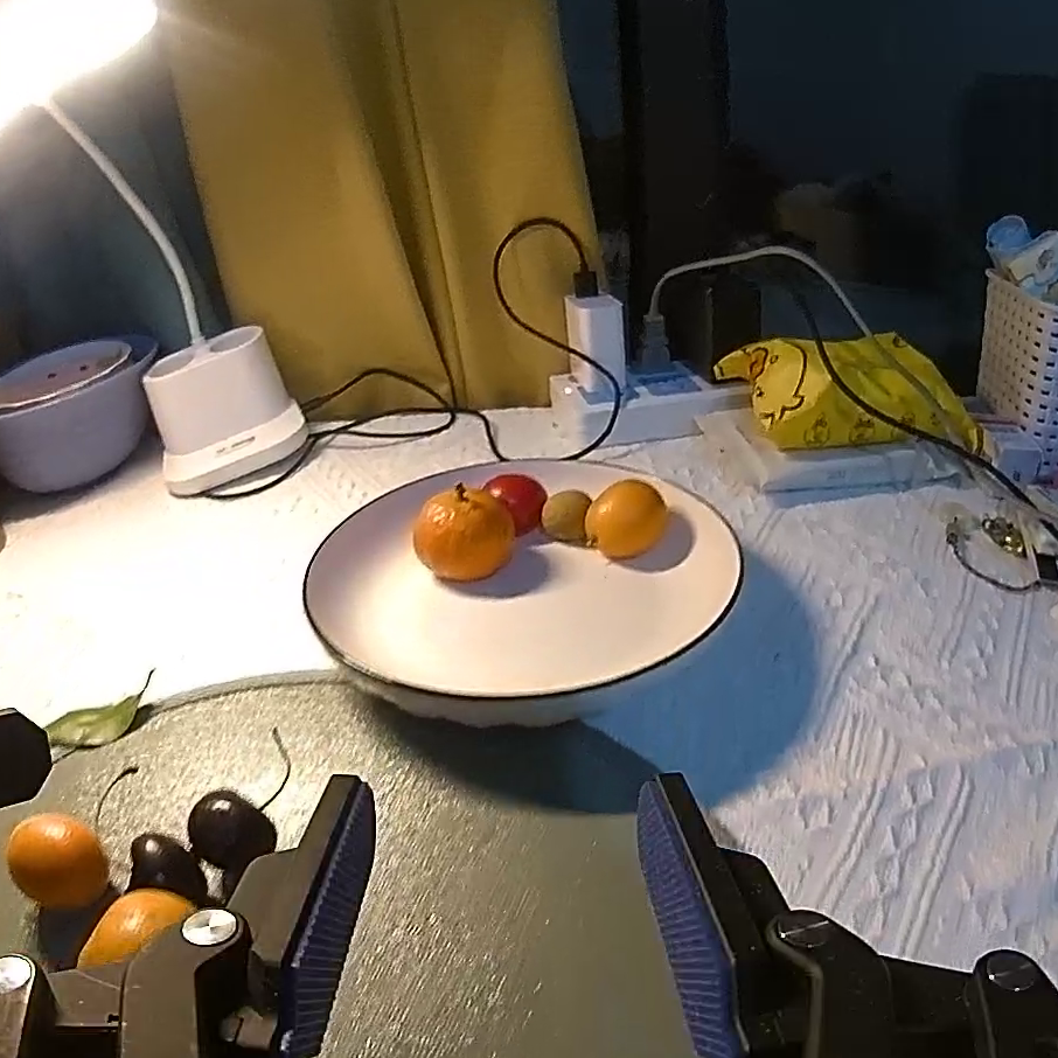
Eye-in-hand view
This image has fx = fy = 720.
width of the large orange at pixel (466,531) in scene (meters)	0.043
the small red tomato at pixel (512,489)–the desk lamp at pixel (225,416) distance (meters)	0.236
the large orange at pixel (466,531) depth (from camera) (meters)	0.301
